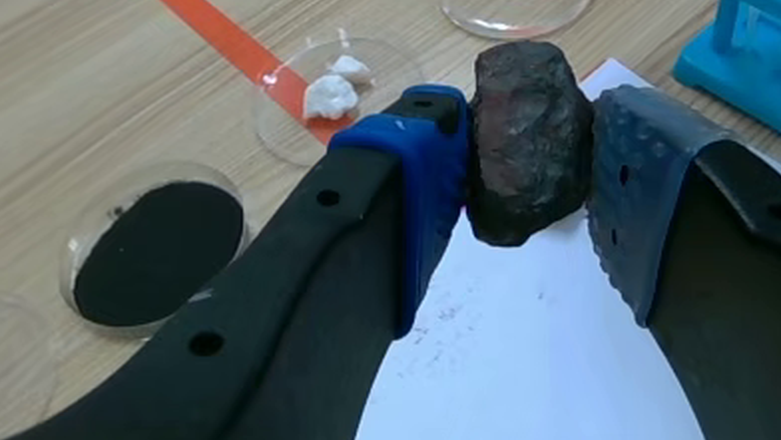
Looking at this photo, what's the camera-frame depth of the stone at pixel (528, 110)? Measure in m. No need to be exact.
The depth is 0.15 m.
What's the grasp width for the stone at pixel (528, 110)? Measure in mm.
Just about 23 mm.
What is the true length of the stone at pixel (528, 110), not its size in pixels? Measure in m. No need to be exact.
0.04 m, roughly.
